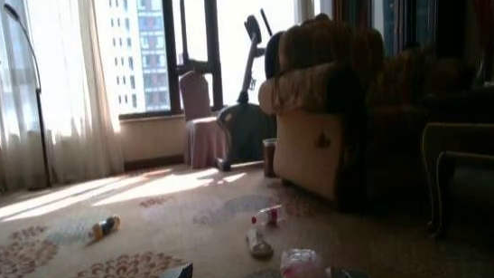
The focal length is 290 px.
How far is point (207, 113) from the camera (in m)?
3.93
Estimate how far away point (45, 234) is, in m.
1.80
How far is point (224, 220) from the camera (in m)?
1.80
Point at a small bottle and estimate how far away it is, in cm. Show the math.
Location: (106, 226)
Endpoints: (92, 234), (119, 220)
Size in the image = sqrt((119 - 92)^2 + (234 - 220)^2) = 30 px
True size ≈ 17.3 cm
Depth = focal length * true size / size in the image = 290 * 17.3 / 30 = 167.2 cm
